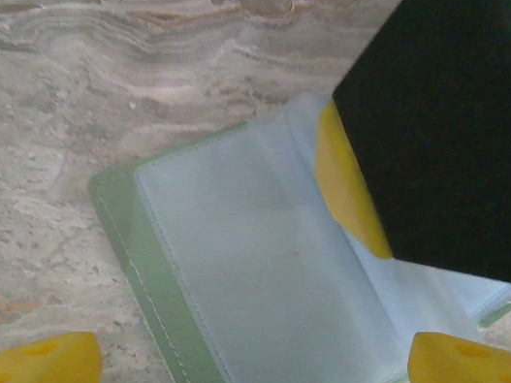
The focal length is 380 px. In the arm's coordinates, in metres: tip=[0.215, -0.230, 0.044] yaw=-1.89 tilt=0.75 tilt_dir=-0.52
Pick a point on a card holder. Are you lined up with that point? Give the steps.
Card holder: pixel (254, 308)
Spot straight below the gripper: (237, 347)
Gap right in the picture ~ 0.006 m
Gap up in the picture ~ 0.013 m
Picture right, in the arm's axes = (cos(yaw), sin(yaw)) = (cos(-1.89), sin(-1.89)) = (-0.314, -0.949)
Picture up, in the arm's axes = (-sin(yaw), cos(yaw)) = (0.949, -0.314)
Move = gap right * picture right + gap up * picture up = 0.006 * (-0.314, -0.949) + 0.013 * (0.949, -0.314) = (0.010, -0.010) m
Target = tip + move = (0.215, -0.230) + (0.010, -0.010) = (0.225, -0.240) m
Length of the move = sqrt(0.010**2 + (-0.010)**2) = 0.014 m
Lined up (within 0.02 m)? 0.014 < 0.02, so yes
